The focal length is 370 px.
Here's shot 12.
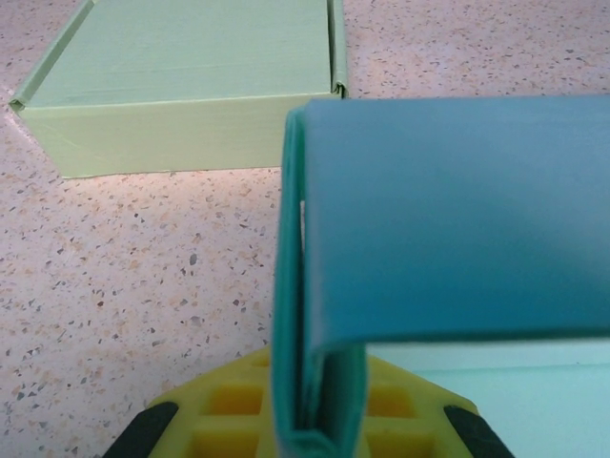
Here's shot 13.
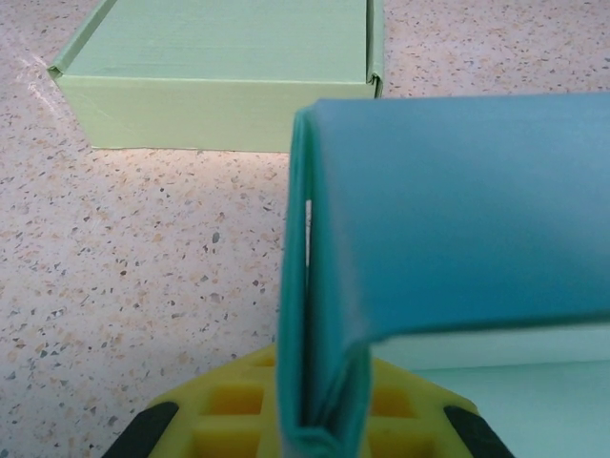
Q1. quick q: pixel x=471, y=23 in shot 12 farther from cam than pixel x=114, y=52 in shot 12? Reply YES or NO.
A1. YES

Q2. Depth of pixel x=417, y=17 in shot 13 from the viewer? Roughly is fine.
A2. I'd estimate 0.26 metres.

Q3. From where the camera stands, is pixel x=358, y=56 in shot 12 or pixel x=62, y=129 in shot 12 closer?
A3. It looks like pixel x=62, y=129 in shot 12 is nearer.

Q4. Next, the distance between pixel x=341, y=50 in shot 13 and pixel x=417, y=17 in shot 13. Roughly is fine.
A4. I get 0.13 metres.

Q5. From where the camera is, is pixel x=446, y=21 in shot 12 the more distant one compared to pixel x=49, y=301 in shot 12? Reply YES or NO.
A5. YES

